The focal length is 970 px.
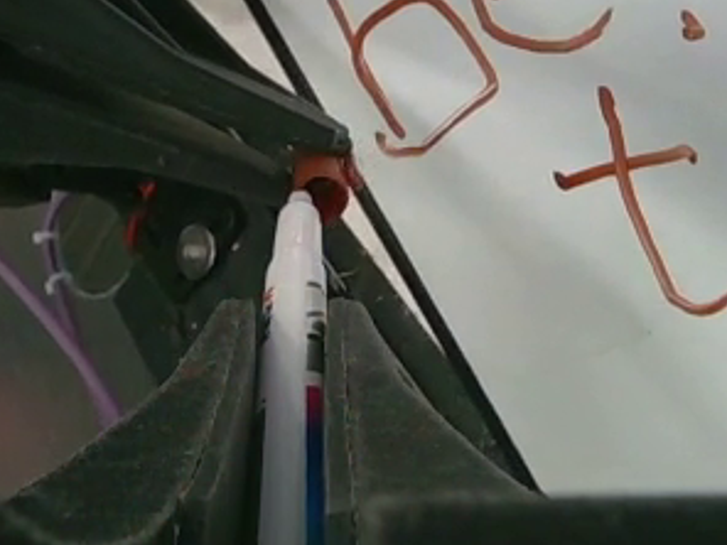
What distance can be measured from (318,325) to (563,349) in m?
0.19

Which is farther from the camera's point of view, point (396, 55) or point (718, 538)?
point (396, 55)

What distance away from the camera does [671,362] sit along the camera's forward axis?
295mm

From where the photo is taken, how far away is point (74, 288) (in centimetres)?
59.9

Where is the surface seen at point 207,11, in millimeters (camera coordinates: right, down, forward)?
(-88, -147, 532)

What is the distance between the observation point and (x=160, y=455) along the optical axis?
89mm

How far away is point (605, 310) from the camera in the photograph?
0.975 ft

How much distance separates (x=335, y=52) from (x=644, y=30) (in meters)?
0.10

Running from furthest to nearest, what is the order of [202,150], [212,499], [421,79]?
[421,79] → [202,150] → [212,499]

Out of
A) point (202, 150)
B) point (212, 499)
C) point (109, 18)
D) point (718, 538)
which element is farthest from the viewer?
point (202, 150)

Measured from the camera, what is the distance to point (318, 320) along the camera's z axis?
0.14 meters

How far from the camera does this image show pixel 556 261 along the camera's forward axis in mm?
297

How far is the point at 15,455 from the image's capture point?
2.065 ft

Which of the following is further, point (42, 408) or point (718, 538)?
point (42, 408)

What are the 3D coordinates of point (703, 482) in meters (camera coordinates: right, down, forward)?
(0.106, 0.065, 0.308)

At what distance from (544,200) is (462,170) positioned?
1.04 inches

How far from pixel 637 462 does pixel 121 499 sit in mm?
264

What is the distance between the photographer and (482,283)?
12.28 inches

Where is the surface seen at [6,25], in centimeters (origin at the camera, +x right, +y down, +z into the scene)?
(-6.4, -4.4, 16.7)

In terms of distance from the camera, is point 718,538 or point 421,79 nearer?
point 718,538

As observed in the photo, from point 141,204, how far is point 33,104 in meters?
0.38

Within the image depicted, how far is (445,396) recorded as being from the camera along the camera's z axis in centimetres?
42.5

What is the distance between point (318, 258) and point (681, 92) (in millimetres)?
141
